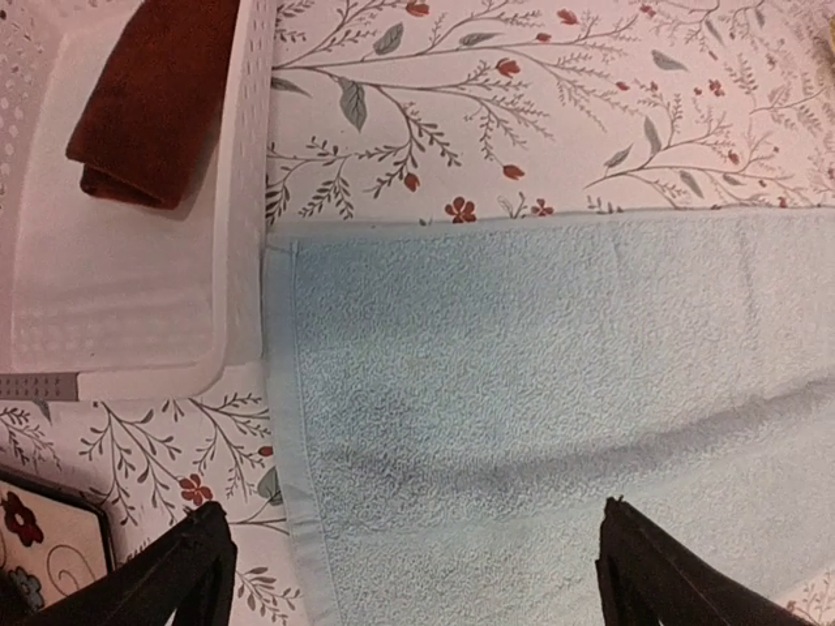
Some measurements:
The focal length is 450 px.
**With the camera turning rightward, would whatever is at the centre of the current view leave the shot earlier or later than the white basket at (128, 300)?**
Later

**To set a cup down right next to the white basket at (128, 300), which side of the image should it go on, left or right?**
Left

